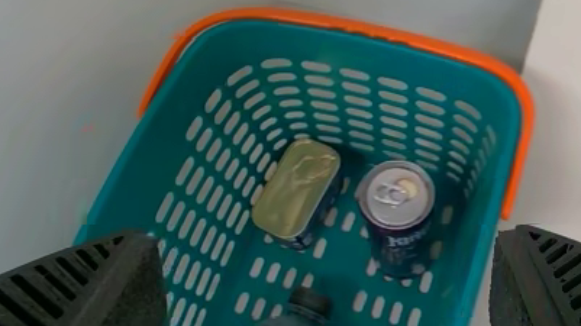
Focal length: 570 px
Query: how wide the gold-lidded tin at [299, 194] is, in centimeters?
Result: 6.3 cm
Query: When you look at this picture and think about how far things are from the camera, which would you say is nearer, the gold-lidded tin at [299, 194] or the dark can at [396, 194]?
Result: Pretty sure it's the dark can.
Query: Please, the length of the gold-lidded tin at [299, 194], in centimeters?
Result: Best guess, 10.4 cm.
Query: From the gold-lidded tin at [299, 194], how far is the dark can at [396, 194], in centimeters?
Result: They're about 14.9 cm apart.
